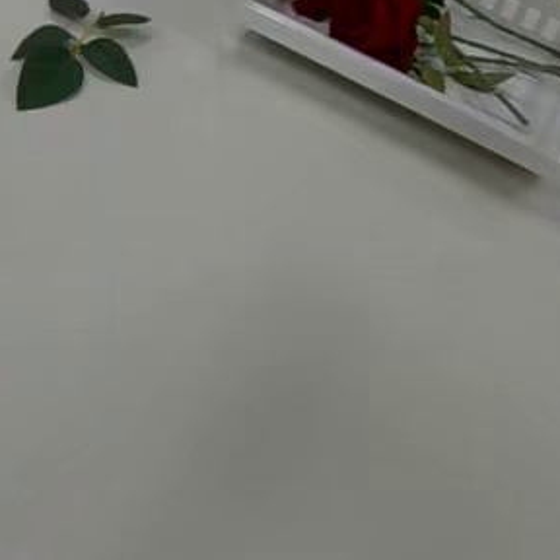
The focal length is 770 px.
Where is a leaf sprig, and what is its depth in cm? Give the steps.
Location: (51, 65)
Edges: (18, 47), (134, 69)
Size in pixels = sqrt((134 - 18)^2 + (69 - 47)^2) = 118 px
Physical size ≈ 9.0 cm
Distance = focal length * physical size / size in pixels = 770 * 9.0 / 118 = 58.7 cm
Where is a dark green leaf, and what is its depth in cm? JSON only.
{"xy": [105, 57], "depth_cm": 61.9}
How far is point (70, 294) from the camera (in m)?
0.48
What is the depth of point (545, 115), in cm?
77.1
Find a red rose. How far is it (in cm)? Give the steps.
Location: (378, 18)
Edges: (334, 9), (416, 23)
Size in pixels = sqrt((416 - 334)^2 + (23 - 9)^2) = 83 px
Physical size ≈ 7.7 cm
Distance = focal length * physical size / size in pixels = 770 * 7.7 / 83 = 71.4 cm
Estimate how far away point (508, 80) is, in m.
0.79
